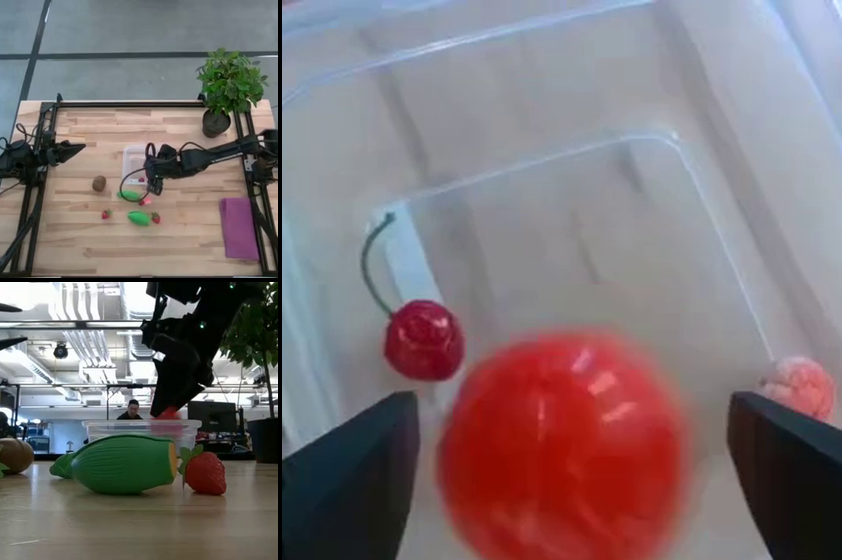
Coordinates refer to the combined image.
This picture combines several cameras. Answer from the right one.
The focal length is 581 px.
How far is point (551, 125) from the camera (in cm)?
21.1
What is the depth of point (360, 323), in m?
0.188
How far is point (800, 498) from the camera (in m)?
0.085
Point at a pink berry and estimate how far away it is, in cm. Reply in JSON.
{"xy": [796, 384], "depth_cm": 19.9}
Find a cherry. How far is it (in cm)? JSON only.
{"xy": [426, 338], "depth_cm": 18.2}
